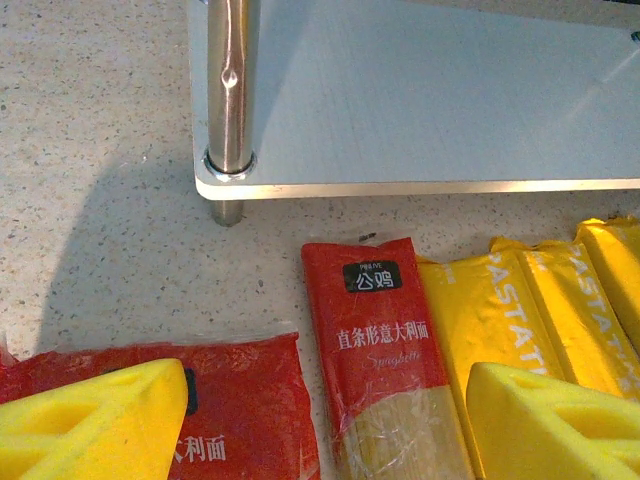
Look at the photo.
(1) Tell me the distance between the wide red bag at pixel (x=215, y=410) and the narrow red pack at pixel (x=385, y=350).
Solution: Between the wide red bag at pixel (x=215, y=410) and the narrow red pack at pixel (x=385, y=350), the distance is 104 mm.
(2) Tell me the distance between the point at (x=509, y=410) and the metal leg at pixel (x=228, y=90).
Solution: Between the point at (x=509, y=410) and the metal leg at pixel (x=228, y=90), the distance is 162 mm.
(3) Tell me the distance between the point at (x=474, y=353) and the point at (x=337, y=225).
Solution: Between the point at (x=474, y=353) and the point at (x=337, y=225), the distance is 134 mm.
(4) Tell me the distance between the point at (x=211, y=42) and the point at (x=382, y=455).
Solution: Between the point at (x=211, y=42) and the point at (x=382, y=455), the distance is 225 mm.
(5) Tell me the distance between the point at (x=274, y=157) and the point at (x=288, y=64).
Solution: Between the point at (x=274, y=157) and the point at (x=288, y=64), the distance is 86 mm.
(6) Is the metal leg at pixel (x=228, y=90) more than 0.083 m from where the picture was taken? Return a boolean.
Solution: True
